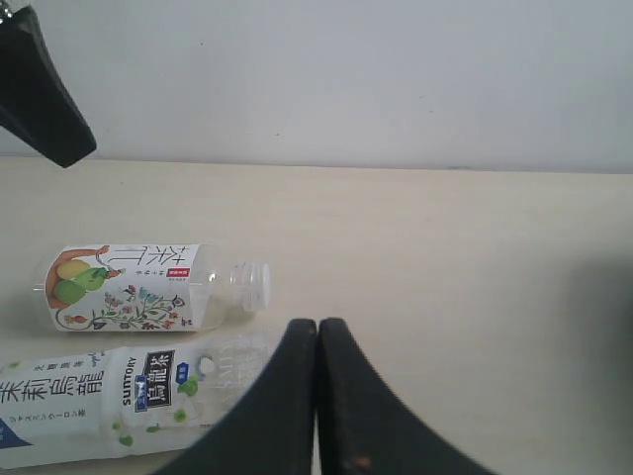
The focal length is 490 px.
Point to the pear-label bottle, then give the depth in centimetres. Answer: [149, 287], 37.1 centimetres
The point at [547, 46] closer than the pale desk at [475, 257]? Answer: no
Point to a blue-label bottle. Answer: [100, 401]
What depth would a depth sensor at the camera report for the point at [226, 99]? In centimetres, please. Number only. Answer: 66.2
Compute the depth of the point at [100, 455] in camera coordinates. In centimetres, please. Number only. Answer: 28.2
